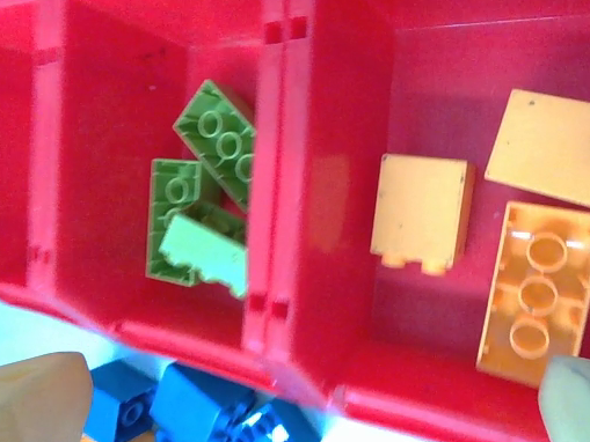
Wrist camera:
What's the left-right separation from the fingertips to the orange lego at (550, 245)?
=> Right: 8.5 cm.
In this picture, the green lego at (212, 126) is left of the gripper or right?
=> Left.
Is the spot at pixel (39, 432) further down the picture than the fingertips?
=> Yes.
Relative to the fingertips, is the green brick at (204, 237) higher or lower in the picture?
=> Higher.
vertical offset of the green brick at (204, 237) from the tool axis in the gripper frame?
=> Down: 2.6 cm.
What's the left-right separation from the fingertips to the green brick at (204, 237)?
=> Left: 4.8 cm.
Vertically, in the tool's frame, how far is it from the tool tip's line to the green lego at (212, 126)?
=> Up: 0.8 cm.
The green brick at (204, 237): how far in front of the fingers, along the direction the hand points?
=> Around 10.2 cm.
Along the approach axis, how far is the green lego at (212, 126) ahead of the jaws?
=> Around 15.8 cm.
